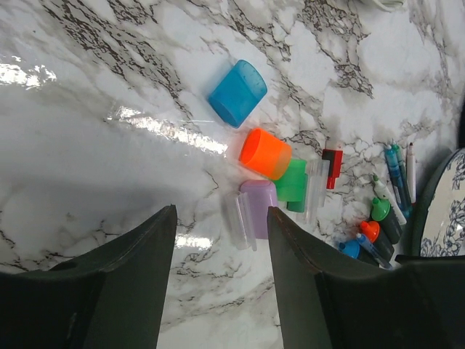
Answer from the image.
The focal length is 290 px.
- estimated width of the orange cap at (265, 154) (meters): 0.033
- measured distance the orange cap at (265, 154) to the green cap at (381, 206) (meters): 0.187
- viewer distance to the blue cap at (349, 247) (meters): 0.275
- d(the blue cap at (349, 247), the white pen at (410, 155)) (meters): 0.154
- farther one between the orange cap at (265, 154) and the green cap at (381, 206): green cap
